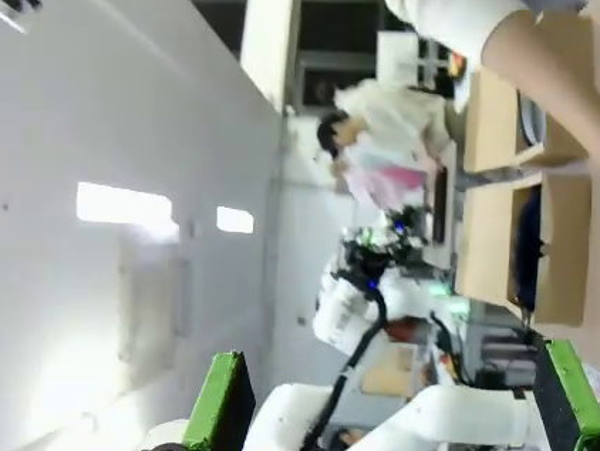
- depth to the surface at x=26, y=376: 196cm
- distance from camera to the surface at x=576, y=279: 74cm
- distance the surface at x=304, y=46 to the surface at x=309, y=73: 30cm
